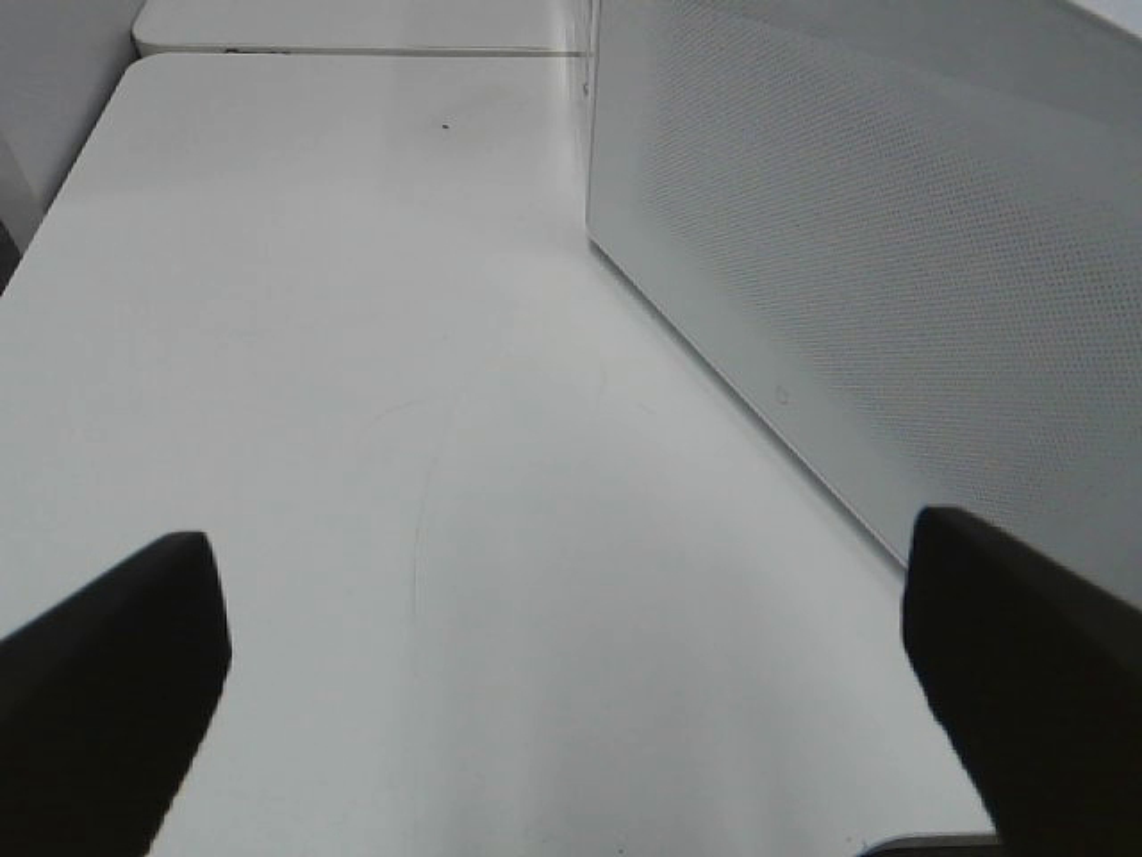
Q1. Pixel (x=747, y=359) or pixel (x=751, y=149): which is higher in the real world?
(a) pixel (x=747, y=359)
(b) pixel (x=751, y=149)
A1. b

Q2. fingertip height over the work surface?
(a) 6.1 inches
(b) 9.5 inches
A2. b

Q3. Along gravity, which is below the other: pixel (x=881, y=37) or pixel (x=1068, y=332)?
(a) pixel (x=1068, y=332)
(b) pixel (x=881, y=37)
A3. a

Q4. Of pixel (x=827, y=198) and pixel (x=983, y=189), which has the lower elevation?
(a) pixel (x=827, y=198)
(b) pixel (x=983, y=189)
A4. a

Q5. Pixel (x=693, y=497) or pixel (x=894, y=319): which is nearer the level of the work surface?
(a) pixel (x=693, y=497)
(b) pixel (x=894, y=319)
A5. a

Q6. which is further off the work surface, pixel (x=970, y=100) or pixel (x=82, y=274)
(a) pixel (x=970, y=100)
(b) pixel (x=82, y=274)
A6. a

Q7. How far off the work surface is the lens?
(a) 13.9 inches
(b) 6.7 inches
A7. a

